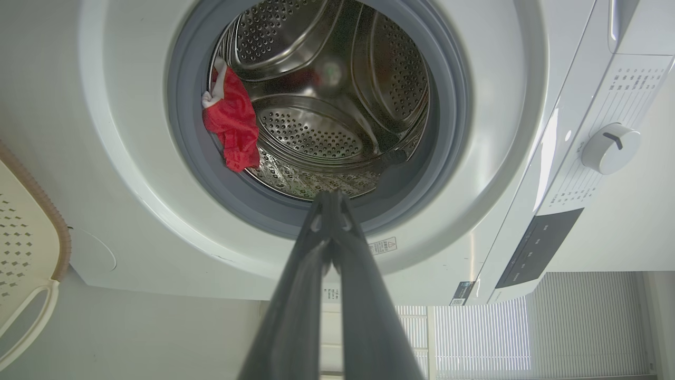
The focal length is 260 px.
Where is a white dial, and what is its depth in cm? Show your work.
Pixel: (613, 145)
Opposite edges: (599, 172), (622, 125)
Size in pixels = √((622 - 599)² + (172 - 125)²) = 52 px
Real size ≈ 5.6 cm
Depth = focal length · real size / size in pixels = 260 · 5.6 / 52 = 28.0 cm
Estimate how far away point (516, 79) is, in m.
0.266
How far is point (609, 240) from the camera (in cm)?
41.6
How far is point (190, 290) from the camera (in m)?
0.464
